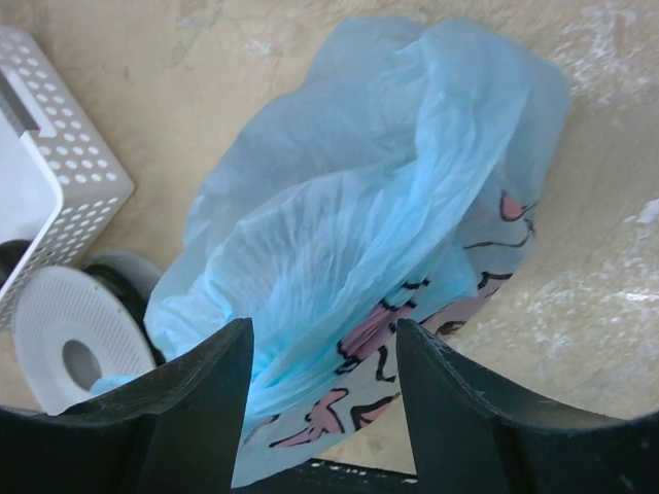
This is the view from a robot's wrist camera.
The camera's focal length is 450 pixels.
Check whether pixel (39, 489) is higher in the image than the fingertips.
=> No
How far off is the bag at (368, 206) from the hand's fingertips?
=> Around 4.5 centimetres
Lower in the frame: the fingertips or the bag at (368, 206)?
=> The fingertips
